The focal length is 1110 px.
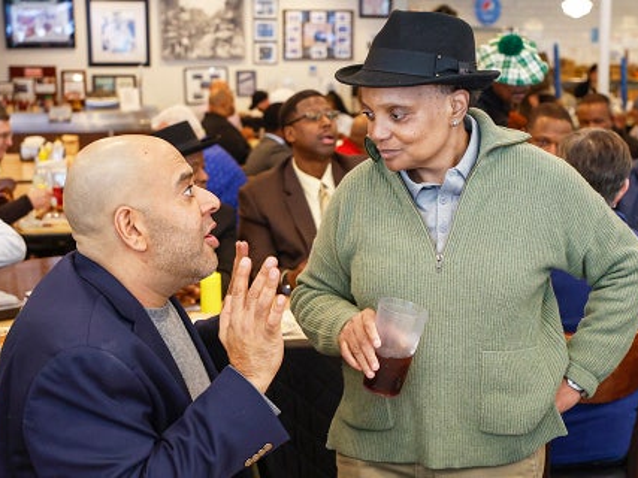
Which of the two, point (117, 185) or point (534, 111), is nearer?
point (117, 185)

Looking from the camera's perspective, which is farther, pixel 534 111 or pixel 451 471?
pixel 534 111

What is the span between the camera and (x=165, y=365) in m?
1.98

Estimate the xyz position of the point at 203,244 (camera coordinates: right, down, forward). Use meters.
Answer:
(-0.22, 0.01, 2.09)

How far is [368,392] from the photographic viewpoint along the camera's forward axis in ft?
8.39

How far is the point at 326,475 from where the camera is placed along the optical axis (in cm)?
399

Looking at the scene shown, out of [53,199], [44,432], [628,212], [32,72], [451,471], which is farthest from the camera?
[32,72]

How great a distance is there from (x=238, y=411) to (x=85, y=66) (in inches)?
533

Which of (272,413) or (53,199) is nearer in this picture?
(272,413)

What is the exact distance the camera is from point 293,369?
12.8 ft

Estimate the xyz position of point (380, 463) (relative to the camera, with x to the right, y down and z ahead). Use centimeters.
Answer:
(14, 52, 258)

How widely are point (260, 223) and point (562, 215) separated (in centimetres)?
252

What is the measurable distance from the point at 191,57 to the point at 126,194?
530 inches

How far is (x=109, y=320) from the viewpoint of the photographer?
191 centimetres

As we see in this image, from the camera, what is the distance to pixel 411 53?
8.32ft

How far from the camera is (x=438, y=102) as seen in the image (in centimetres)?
255

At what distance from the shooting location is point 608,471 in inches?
133

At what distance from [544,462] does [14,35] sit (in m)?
12.8

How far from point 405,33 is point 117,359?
3.74 ft

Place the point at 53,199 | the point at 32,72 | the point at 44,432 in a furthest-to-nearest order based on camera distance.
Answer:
the point at 32,72 → the point at 53,199 → the point at 44,432

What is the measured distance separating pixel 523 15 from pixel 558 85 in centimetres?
577

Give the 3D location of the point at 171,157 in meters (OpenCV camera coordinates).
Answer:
(-0.27, -0.15, 2.05)

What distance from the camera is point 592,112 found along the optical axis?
7137 millimetres
